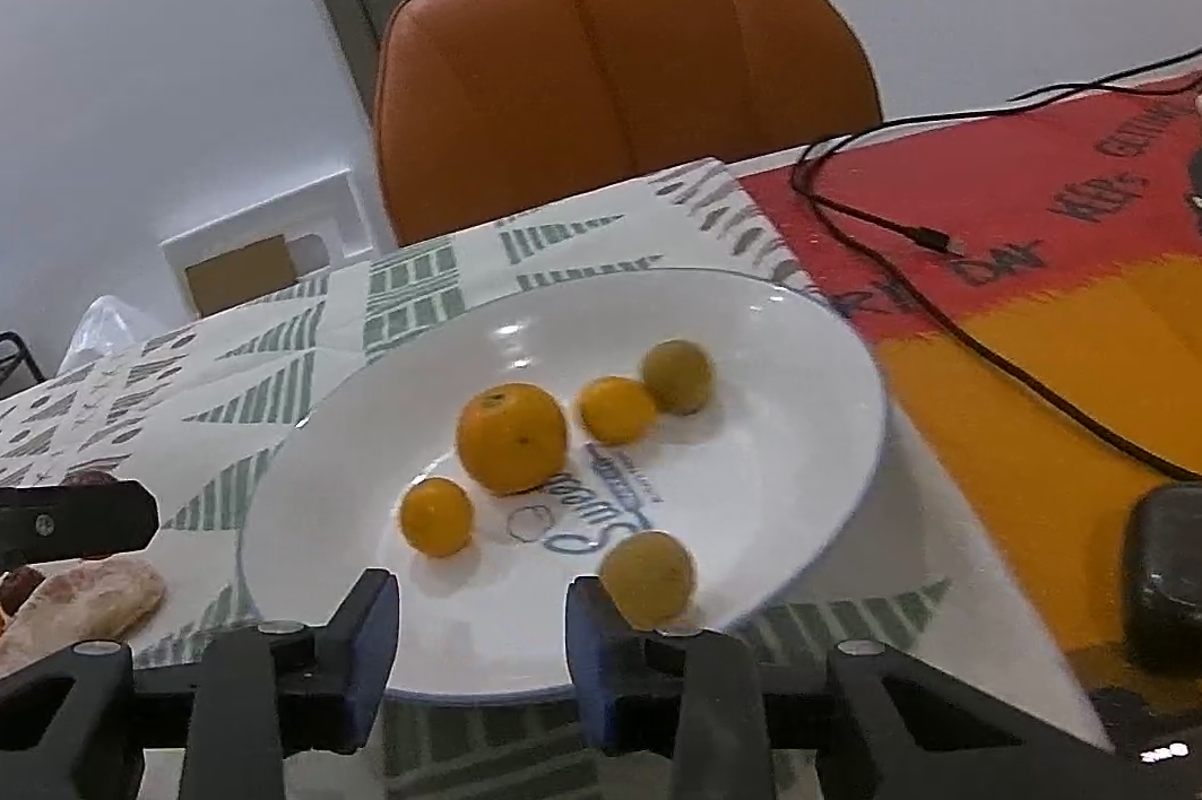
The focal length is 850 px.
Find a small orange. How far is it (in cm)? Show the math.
Pixel: (512, 426)
Edges: (459, 456), (566, 420)
Span in pixels = √((566 - 459)² + (456 - 420)²) = 113 px
True span ≈ 3.8 cm
Distance = focal length · true span / span in pixels = 850 · 3.8 / 113 = 28.6 cm
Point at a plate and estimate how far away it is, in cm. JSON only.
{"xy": [758, 478], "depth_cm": 24.9}
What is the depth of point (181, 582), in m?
0.314
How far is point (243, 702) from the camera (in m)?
0.076
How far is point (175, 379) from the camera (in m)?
0.496
